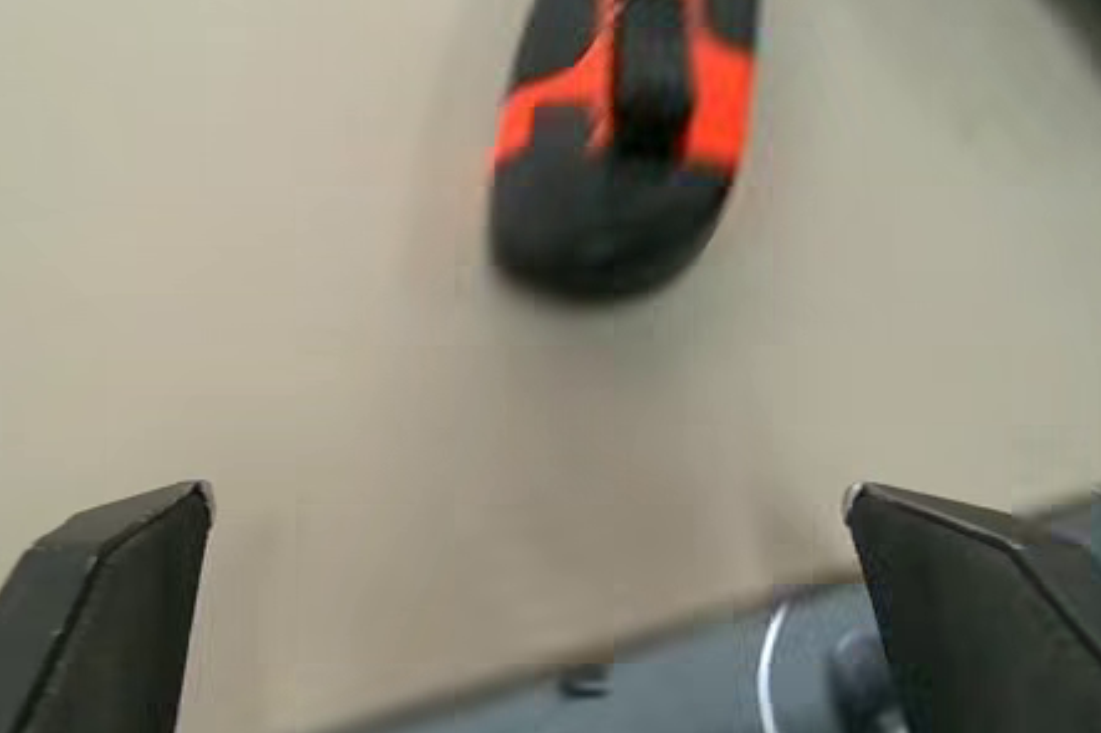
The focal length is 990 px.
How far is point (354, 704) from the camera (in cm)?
13.1
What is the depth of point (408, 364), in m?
0.15
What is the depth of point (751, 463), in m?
0.14
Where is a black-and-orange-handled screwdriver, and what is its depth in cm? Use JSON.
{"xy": [622, 127], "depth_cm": 14.4}
